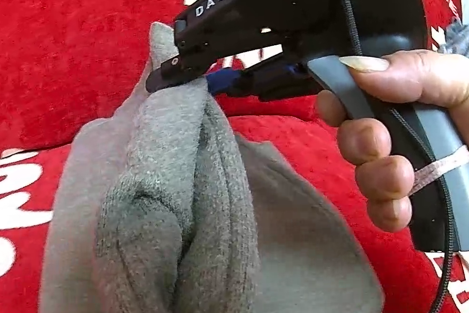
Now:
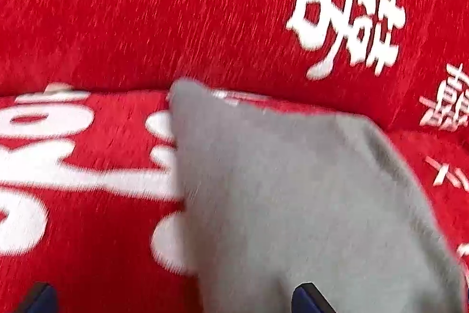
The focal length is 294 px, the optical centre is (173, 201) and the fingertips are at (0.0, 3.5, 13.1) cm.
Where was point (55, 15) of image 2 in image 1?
out of view
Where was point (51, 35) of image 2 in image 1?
out of view
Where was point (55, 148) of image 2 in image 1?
[16, 198]
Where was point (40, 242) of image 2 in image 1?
[13, 267]
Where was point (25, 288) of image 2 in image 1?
[6, 301]
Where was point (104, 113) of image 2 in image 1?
[50, 164]
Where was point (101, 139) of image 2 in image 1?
[50, 185]
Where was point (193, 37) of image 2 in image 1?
[104, 88]
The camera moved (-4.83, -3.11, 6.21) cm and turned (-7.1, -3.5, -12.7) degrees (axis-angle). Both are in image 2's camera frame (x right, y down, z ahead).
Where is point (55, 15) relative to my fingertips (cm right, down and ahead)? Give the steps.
Match in image 1: out of view, so can't triangulate
Depth by eye ≈ 22.5 cm
Right of the camera ≈ -11.4 cm
Down from the camera ≈ -18.0 cm
From the fingertips = (right, down, depth) − fingertips = (-11.4, -18.0, 22.5) − (0.0, 3.5, 13.1) = (-11.4, -21.5, 9.4) cm
Between the fingers? no
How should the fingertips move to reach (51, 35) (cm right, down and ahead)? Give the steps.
Match in image 1: out of view, so can't triangulate
Depth by eye ≈ 24.2 cm
Right of the camera ≈ -12.3 cm
Down from the camera ≈ -16.7 cm
From the fingertips = (right, down, depth) − fingertips = (-12.3, -16.7, 24.2) − (0.0, 3.5, 13.1) = (-12.3, -20.2, 11.1) cm
Between the fingers? no
